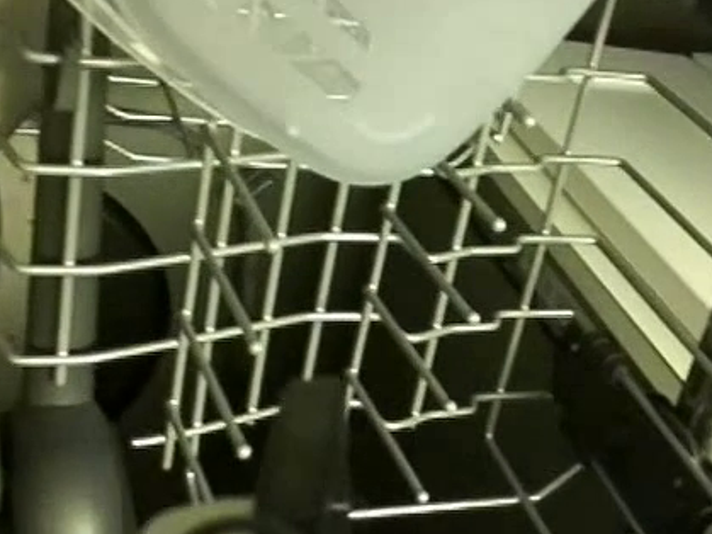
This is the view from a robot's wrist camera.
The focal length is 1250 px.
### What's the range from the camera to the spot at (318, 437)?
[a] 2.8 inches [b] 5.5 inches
b

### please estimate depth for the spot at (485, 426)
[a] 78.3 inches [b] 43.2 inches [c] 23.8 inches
c

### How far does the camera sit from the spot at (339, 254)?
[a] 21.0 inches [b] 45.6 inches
a

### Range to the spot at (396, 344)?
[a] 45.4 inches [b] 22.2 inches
b

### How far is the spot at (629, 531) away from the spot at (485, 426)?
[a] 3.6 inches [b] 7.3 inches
a

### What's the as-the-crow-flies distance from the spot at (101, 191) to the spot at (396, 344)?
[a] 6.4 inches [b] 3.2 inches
a

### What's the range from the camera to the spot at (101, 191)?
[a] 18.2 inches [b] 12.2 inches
a

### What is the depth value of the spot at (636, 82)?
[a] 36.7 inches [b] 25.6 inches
a

